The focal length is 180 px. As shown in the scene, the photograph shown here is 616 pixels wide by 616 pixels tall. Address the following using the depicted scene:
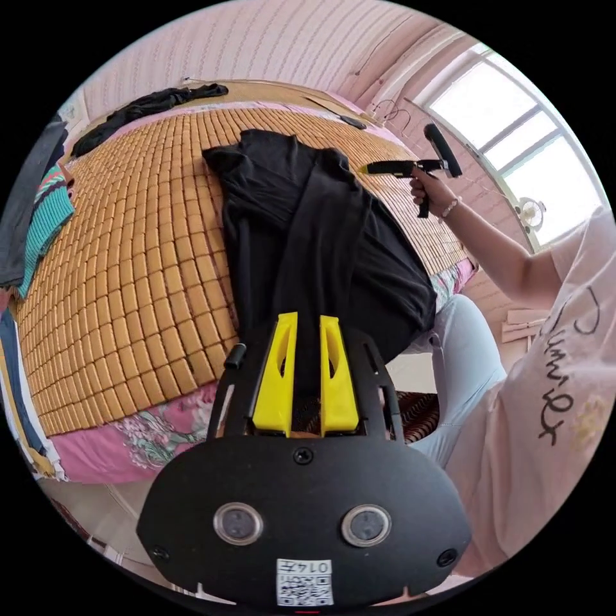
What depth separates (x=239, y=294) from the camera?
209 millimetres

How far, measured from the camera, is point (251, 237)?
233 mm

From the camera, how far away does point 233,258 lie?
21.8 centimetres

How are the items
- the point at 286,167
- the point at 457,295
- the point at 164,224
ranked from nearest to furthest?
the point at 164,224 → the point at 286,167 → the point at 457,295

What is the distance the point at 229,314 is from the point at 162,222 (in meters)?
0.190

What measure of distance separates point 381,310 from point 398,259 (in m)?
0.127

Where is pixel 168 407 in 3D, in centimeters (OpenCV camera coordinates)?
(-17.2, 11.3, 15.9)

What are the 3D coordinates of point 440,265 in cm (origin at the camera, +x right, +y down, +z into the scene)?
(37.6, -14.1, 43.3)

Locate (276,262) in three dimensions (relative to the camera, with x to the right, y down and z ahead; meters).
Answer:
(-0.047, -0.071, 0.242)

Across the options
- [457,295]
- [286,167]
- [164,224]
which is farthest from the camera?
[457,295]

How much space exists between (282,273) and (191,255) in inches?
5.15

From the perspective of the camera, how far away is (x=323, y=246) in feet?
0.905

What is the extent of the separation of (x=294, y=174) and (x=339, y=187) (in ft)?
0.344

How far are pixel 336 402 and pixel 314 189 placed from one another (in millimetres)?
380

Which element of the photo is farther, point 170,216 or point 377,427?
point 170,216

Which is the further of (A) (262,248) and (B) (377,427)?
(A) (262,248)

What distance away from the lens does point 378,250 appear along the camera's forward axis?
32.9 cm

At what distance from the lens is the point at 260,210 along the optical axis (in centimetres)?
23.0

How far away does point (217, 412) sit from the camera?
6.2 centimetres

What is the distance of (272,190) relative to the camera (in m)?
0.274

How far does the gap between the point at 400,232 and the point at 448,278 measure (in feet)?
0.783

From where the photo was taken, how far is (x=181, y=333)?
0.184 m

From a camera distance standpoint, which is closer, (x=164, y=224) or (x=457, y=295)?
(x=164, y=224)
